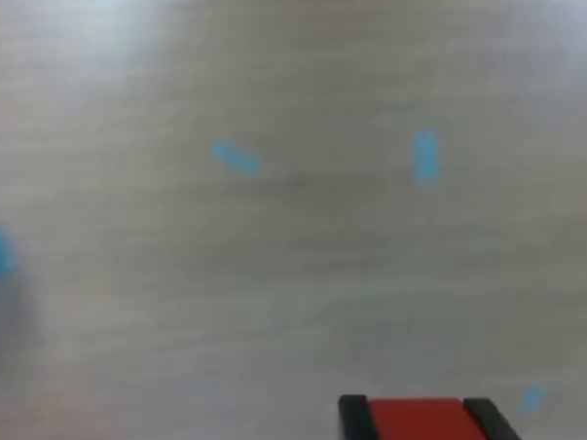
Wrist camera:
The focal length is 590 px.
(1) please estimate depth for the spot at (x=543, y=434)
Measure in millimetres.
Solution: Maybe 338 millimetres.
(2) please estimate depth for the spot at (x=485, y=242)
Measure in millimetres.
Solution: Maybe 305 millimetres.
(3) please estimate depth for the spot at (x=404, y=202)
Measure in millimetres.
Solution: Maybe 298 millimetres.
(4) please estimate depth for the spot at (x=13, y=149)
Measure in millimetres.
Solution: Maybe 281 millimetres.
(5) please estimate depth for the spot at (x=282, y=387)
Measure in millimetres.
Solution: Maybe 322 millimetres.
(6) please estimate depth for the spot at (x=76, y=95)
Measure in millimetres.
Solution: Maybe 276 millimetres.
